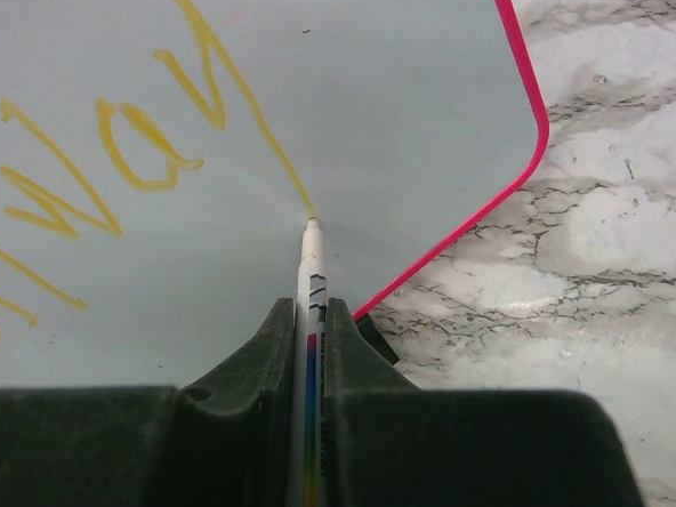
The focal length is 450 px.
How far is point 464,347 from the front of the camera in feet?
0.763

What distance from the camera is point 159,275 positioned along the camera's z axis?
0.176 metres

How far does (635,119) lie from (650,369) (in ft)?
0.414

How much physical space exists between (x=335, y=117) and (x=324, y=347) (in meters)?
0.094

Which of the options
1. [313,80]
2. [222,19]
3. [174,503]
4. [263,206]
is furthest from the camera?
[263,206]

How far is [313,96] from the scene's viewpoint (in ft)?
0.512

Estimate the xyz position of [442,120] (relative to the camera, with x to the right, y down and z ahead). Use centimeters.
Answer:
(4.2, -5.4, 18.1)

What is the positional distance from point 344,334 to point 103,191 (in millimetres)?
97

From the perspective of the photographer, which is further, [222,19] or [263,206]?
[263,206]

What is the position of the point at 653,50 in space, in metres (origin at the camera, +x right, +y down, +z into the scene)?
(0.167, -0.107, 0.235)

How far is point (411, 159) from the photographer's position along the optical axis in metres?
0.186

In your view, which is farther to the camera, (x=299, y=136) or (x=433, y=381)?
(x=433, y=381)

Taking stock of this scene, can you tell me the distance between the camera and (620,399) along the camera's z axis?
8.30 inches

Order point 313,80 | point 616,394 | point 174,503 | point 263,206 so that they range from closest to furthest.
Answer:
point 174,503
point 313,80
point 263,206
point 616,394

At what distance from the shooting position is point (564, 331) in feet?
0.728

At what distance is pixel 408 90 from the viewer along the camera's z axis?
0.168m

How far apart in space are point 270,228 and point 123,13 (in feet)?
0.288

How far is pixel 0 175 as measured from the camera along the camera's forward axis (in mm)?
135

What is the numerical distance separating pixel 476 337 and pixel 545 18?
0.603ft

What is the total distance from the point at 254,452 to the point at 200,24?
4.91 inches

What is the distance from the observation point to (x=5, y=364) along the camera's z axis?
174mm

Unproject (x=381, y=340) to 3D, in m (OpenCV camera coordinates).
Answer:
(0.021, 0.043, 0.219)

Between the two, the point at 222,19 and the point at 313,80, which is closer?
the point at 222,19
